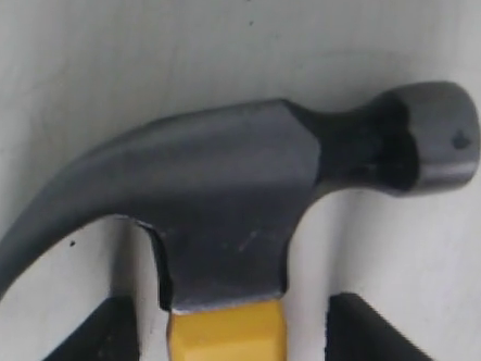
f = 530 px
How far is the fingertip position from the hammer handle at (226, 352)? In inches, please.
0.6 inches
